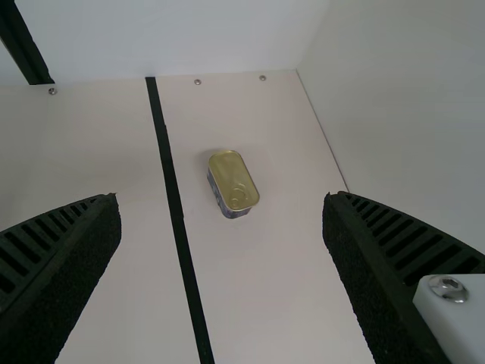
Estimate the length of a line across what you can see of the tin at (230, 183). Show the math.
Real size ≈ 10.6 cm
Edges: (216, 152), (245, 214)
Size in pixels = √((245 - 216)² + (214 - 152)²) = 68 px
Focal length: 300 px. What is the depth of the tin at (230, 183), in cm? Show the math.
Depth = focal length × real size / size in pixels = 300 × 10.6 / 68 = 46.8 cm
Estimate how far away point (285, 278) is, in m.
0.456
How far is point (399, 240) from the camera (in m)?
0.081
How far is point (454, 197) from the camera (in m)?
0.366
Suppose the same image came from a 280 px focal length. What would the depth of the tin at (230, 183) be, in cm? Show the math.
Depth = focal length × real size / size in pixels = 280 × 10.6 / 68 = 43.6 cm
